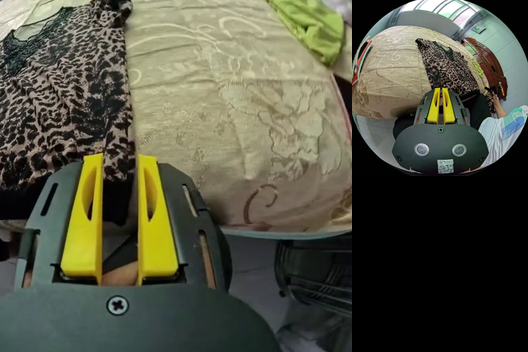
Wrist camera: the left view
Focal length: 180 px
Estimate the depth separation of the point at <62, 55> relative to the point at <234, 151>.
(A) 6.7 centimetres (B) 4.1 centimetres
A
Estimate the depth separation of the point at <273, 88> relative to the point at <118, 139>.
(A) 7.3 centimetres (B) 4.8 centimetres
A
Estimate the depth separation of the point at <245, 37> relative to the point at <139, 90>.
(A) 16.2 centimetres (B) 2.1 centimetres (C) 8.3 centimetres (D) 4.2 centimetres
C
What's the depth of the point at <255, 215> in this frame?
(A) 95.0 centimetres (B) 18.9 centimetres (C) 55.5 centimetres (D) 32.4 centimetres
D
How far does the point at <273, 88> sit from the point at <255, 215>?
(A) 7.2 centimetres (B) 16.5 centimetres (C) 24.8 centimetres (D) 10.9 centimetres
C
